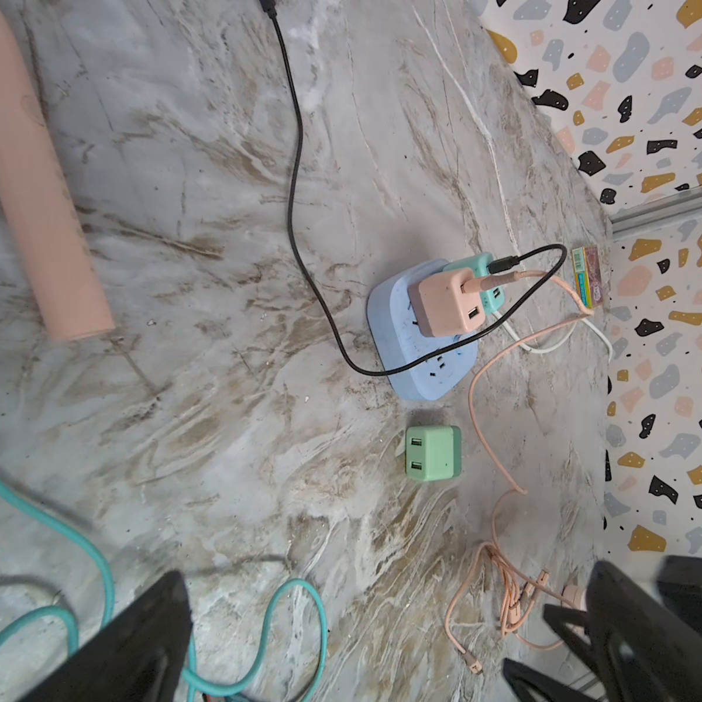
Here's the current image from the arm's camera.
Operator: Is the straight-line distance from the robot's fingertips to the blue power strip at <427, 375> at most 0.5 m? Return JSON.
Robot: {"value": true}
Operator: Toward which side of the image, left or right, must the teal adapter at <480, 264> move to be horizontally centred? Return JSON.
Robot: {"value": "left"}
Operator: Which way — right or left — should the gripper move to back off from the pink adapter at <439, 305>? Return JSON.
Robot: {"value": "left"}
